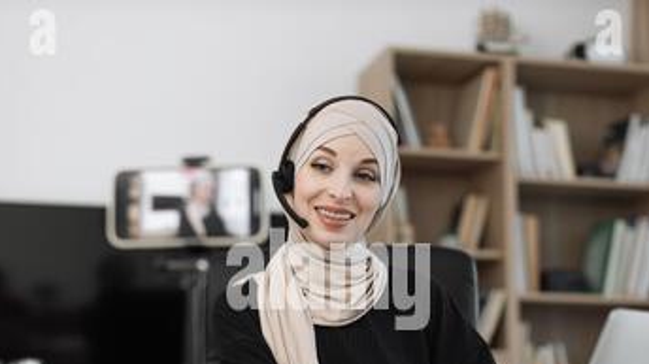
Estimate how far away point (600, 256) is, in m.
3.924
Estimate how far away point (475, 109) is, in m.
3.742
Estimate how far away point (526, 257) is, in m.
3.777
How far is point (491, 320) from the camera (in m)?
3.667
